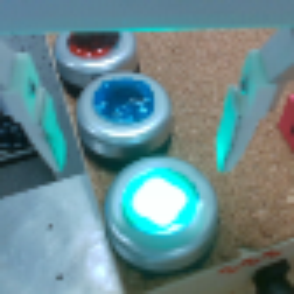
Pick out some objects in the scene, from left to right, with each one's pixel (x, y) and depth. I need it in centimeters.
1. black plastic part: [15, 145], 168.7 cm
2. metal plate: [50, 236], 70.7 cm
3. round silver push light: [82, 57], 28.7 cm
4. round silver push light: [124, 117], 24.9 cm
5. round silver push light: [159, 211], 20.5 cm
6. black plastic part: [271, 278], 27.7 cm

